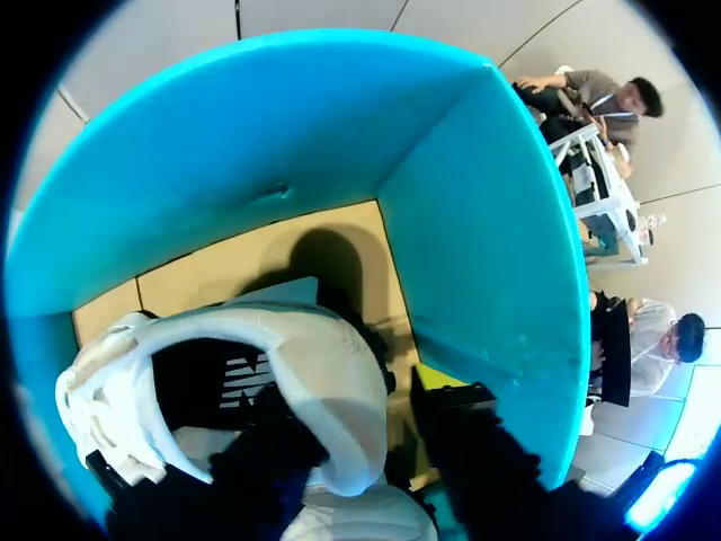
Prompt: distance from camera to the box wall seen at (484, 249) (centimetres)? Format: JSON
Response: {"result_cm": 8.6}

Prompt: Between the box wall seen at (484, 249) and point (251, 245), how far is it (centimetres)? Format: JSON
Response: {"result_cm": 14.5}

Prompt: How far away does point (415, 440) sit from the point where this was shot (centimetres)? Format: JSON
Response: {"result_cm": 17.5}

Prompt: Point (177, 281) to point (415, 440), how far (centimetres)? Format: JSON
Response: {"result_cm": 23.6}

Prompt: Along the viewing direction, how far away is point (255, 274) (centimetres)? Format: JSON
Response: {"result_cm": 14.9}

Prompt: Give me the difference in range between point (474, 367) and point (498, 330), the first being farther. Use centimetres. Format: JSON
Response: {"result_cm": 2.4}

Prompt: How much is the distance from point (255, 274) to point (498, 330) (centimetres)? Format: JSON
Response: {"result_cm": 15.0}

